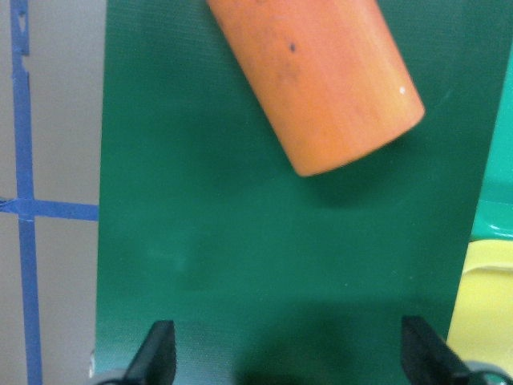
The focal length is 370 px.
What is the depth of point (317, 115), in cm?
12.1
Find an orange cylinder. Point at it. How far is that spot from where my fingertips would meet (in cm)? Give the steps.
Where the fingertips would meet: at (285, 326), depth ~ 16.0 cm
Orange cylinder: at (325, 70), depth ~ 11.6 cm
Forward = object depth - fingertip depth = 11.6 - 16.0 = -4.4 cm
Right of the fingertips ~ 0.9 cm
Down from the fingertips ~ -9.6 cm
Distance = sqrt(forward**2 + right**2 + down**2) = sqrt((-4.4)**2 + 0.9**2 + (-9.6)**2) = 10.6 cm
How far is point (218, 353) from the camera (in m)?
0.16
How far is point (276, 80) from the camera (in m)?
0.12
